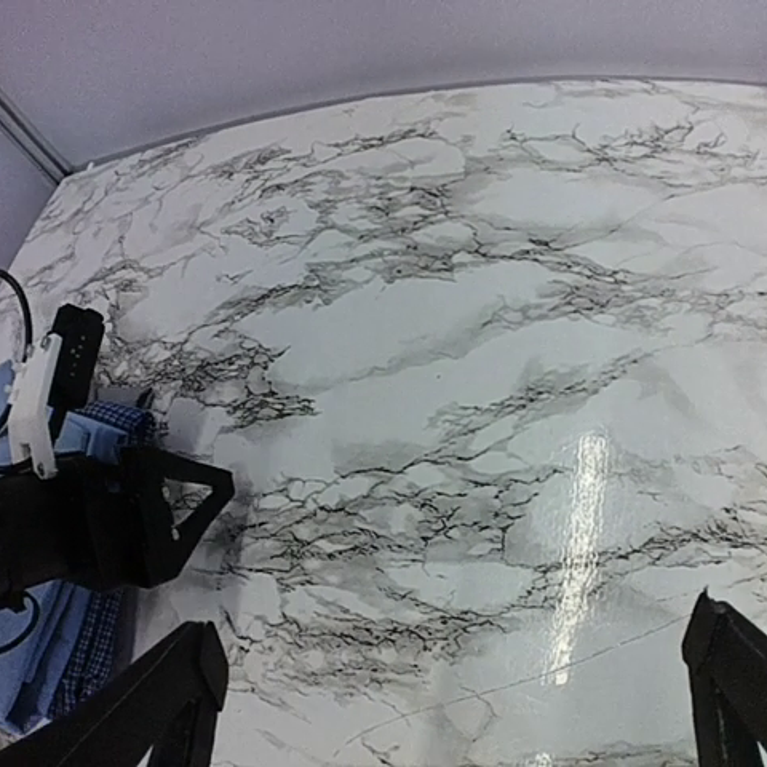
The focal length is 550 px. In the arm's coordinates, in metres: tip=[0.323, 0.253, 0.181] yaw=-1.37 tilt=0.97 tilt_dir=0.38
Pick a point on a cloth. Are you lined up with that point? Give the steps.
Cloth: at (10, 687)
Spot straight below the gripper: (532, 652)
Gap right in the picture: about -0.281 m
Gap up in the picture: about -0.051 m
Picture right, in the arm's axes = (cos(yaw), sin(yaw)) = (cos(-1.37), sin(-1.37)) = (0.199, -0.980)
Picture up, in the arm's axes = (-sin(yaw), cos(yaw)) = (0.980, 0.199)
Move = gap right * picture right + gap up * picture up = -0.281 * (0.199, -0.980) + (-0.051) * (0.980, 0.199) = (-0.106, 0.265) m
New position = tip + move = (0.323, 0.253) + (-0.106, 0.265) = (0.217, 0.518) m
Length of the move = sqrt((-0.106)^2 + 0.265^2) = 0.285 m
Lined up (within 0.02 m)? 0.285 >= 0.02, so no
